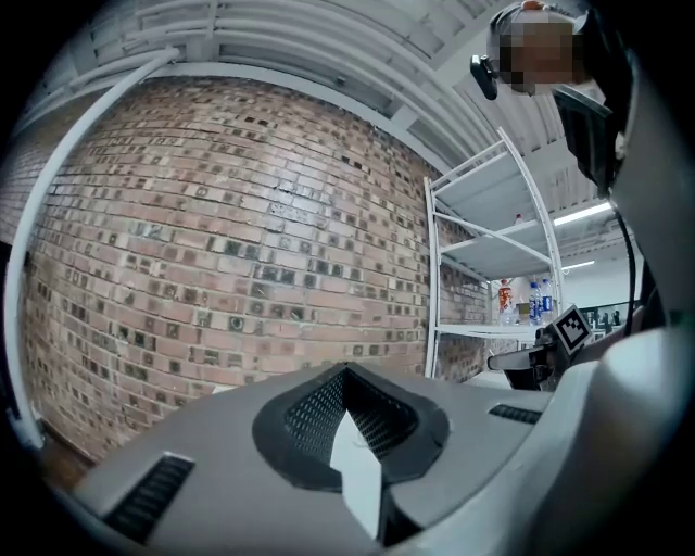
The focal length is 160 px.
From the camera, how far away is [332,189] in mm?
698

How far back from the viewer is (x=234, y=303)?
46.2cm

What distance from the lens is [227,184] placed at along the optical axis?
0.49m

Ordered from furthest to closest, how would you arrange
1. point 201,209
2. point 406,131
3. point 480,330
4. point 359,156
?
point 406,131 → point 359,156 → point 480,330 → point 201,209

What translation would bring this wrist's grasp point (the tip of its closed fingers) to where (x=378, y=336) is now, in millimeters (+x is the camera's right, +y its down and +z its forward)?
(125, 210, 574)

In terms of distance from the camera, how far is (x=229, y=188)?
0.50m

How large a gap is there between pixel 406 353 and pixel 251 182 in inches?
40.32

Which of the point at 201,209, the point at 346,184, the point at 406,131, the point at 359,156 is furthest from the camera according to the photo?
the point at 406,131

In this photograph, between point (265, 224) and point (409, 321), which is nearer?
point (265, 224)

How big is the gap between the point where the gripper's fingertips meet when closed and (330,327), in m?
0.51

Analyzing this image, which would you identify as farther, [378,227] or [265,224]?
[378,227]

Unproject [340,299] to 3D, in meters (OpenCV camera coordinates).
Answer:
(-0.029, 0.091, 0.633)

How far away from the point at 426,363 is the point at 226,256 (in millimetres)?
1052

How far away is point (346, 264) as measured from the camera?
669mm

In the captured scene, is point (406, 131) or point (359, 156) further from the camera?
point (406, 131)

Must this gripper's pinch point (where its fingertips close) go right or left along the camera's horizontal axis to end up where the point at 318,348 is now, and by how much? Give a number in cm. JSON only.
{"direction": "left", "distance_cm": 11.4}

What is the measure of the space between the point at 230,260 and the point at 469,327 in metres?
1.01

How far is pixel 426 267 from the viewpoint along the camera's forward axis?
2.947 feet

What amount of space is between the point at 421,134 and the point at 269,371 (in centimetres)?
201.0

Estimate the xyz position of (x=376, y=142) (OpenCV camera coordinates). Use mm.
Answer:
(189, -891, 912)

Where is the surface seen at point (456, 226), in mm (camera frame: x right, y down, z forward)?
(902, -411, 1188)

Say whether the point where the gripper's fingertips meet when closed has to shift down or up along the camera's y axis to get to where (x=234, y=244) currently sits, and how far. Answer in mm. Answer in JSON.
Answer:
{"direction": "up", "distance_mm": 159}

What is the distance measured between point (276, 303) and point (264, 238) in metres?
0.23

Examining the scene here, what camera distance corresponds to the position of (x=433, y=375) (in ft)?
2.37

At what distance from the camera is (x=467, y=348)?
3.395 feet

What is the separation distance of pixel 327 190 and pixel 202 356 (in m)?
0.80

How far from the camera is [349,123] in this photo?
83.9cm
